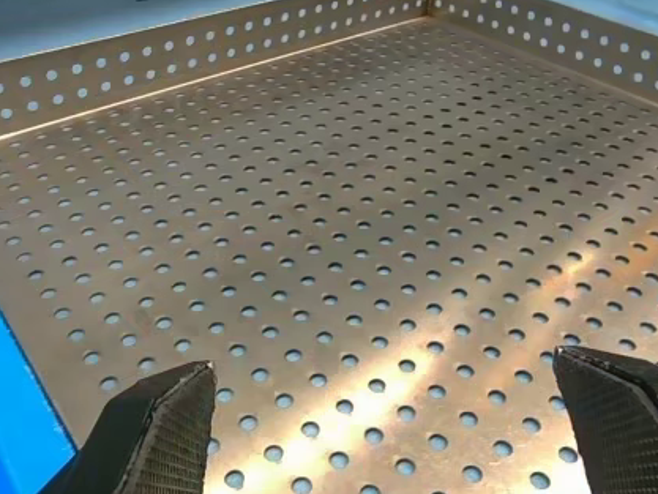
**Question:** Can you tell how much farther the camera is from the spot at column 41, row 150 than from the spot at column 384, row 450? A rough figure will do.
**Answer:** 6 inches

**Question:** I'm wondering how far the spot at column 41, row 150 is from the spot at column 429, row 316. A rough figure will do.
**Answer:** 9 inches

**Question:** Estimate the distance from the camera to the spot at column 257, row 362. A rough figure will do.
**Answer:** 9 inches

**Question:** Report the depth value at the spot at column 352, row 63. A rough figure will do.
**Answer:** 18 inches

